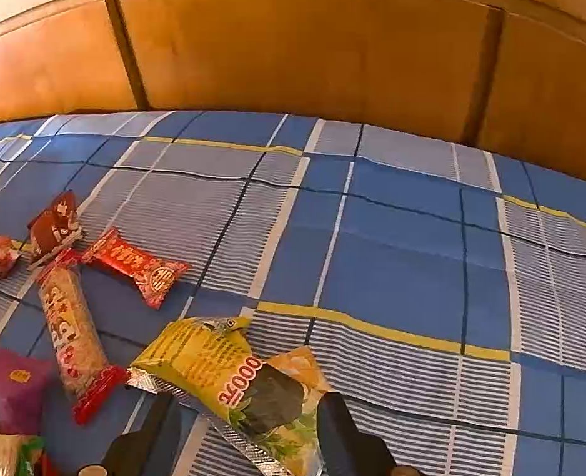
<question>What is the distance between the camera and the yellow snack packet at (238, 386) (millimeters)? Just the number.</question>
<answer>169</answer>
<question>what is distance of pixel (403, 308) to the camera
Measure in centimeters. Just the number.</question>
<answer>23.1</answer>
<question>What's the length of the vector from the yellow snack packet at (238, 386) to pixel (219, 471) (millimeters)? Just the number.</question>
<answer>48</answer>
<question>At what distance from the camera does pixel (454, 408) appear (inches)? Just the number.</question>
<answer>7.4</answer>
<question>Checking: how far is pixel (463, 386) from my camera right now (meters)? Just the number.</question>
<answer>0.196</answer>
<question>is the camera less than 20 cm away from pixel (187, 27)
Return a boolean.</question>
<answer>False</answer>
